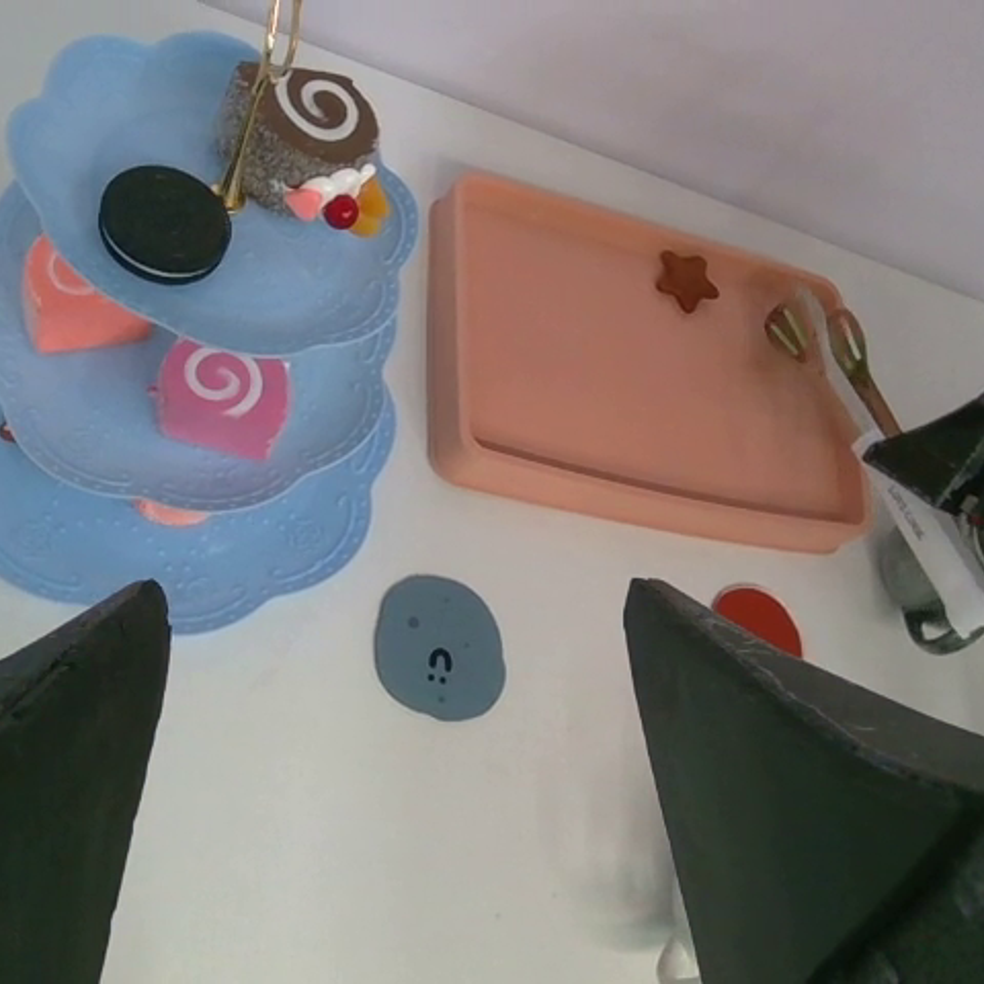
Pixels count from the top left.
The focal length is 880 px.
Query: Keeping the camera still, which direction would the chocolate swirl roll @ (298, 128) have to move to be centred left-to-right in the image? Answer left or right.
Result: right
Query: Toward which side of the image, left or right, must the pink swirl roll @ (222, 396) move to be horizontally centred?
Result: right
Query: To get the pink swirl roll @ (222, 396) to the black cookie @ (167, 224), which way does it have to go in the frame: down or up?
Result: up
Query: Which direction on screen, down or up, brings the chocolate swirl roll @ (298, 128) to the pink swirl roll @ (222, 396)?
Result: down
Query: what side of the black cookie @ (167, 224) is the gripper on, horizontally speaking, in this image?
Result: right
